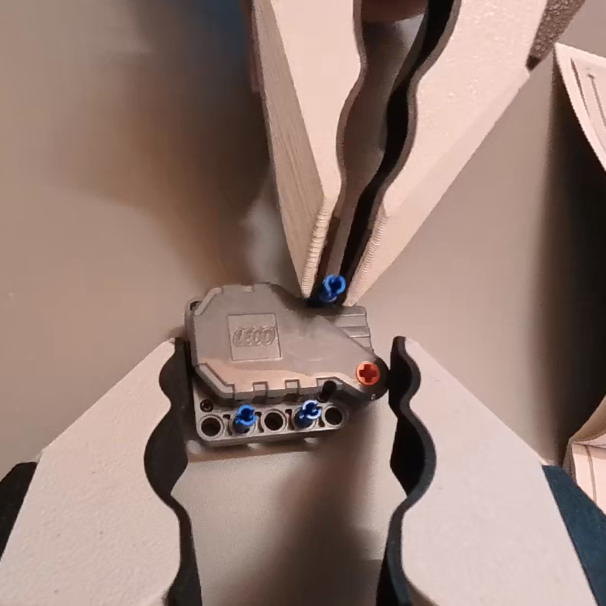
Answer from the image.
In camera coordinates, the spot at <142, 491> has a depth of 8.1 centimeters.
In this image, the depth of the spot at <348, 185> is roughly 19.5 centimeters.
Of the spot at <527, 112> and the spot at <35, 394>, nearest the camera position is the spot at <35, 394>.
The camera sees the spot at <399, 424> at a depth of 10.3 centimeters.
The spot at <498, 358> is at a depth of 17.6 centimeters.
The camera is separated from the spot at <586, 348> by 18.5 centimeters.
